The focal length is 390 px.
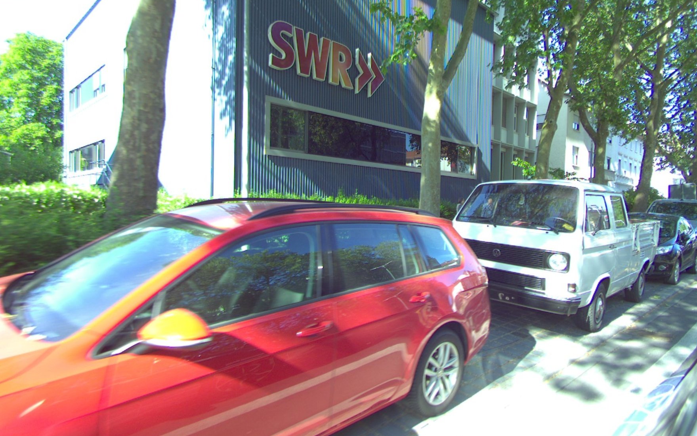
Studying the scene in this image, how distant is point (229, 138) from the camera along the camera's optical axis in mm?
12447

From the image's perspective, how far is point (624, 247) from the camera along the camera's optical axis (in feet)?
18.5

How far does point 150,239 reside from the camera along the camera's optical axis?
211cm

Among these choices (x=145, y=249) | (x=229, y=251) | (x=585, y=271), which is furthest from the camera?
(x=585, y=271)

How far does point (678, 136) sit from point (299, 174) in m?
32.8

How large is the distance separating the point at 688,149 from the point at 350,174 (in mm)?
36038

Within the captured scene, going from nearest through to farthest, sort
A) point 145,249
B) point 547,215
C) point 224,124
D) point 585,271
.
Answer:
1. point 145,249
2. point 585,271
3. point 547,215
4. point 224,124

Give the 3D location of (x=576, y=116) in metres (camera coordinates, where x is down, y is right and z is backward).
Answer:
(-9.08, 21.14, -37.51)

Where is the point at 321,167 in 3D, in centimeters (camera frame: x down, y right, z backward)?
(-183, -103, -1479)

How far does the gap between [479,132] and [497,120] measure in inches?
222

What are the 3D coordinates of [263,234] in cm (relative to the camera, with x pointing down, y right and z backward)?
(8, -45, -207)

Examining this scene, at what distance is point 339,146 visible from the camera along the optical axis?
15.4 meters

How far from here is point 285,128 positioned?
55.4 ft

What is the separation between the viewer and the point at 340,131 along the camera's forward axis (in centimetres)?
1530

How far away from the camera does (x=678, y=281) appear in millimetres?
8660

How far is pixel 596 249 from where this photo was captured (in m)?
4.85

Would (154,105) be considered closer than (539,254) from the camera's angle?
Yes

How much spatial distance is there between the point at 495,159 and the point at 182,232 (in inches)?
1087

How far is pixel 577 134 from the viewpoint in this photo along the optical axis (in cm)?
3797

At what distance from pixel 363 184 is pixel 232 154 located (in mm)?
5910

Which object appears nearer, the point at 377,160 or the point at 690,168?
the point at 377,160

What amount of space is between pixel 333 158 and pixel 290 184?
87.1 inches

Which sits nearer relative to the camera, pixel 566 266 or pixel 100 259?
pixel 100 259
